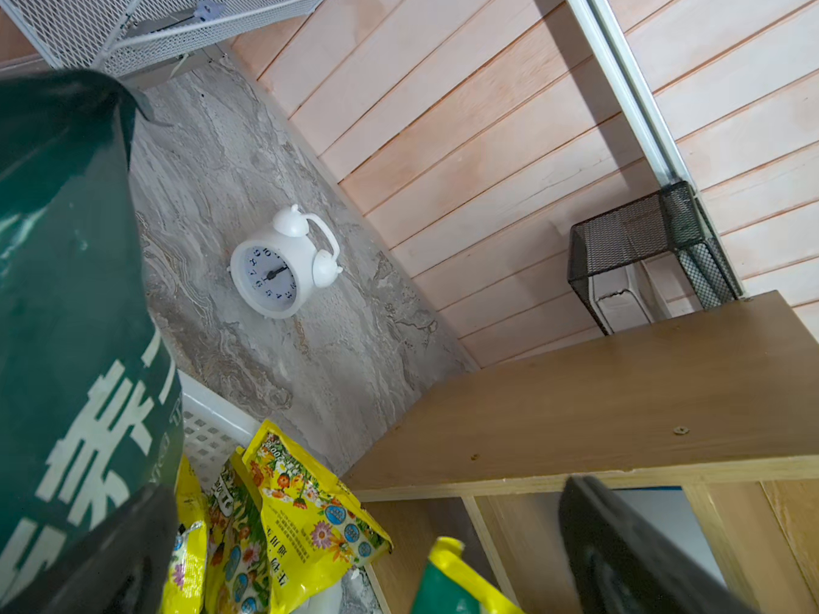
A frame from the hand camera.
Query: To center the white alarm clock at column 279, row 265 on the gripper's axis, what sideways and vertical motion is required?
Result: left 0.090 m, down 0.099 m
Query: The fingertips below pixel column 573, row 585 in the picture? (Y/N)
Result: N
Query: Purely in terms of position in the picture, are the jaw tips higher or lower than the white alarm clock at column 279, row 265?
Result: lower
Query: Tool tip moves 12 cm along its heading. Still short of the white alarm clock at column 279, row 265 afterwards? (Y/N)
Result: Y
